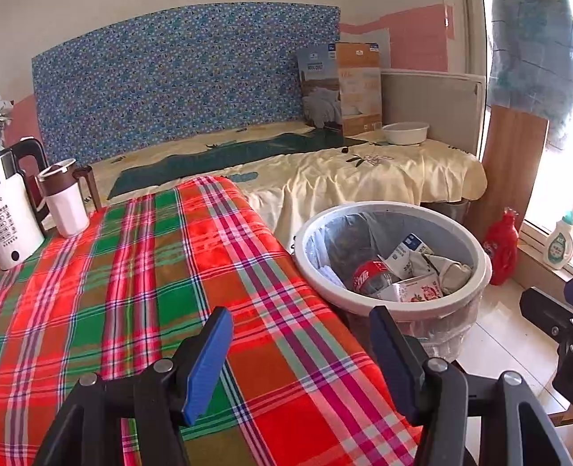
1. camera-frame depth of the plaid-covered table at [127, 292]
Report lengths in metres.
0.270
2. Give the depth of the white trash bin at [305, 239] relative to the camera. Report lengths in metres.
0.344
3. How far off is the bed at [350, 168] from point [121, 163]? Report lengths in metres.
1.141
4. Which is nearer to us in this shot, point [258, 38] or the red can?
red can
